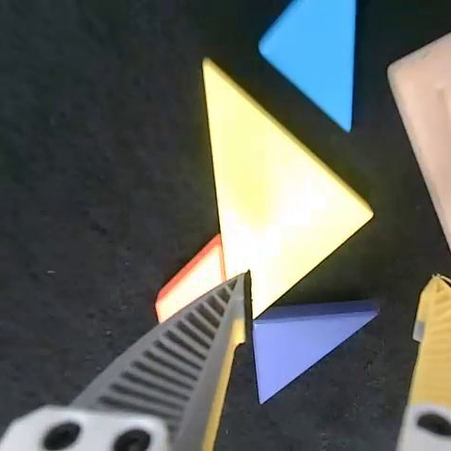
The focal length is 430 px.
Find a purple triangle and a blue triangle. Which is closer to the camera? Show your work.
Purple triangle: at (300, 339), depth ≈ 15.6 cm
Blue triangle: at (314, 48), depth ≈ 10.8 cm
Depths: 10.8 < 15.6
Closer to the camera: blue triangle
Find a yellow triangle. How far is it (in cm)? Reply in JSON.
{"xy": [272, 208], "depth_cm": 13.2}
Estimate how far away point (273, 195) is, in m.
0.130
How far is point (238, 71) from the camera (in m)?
0.115
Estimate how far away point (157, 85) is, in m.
0.116
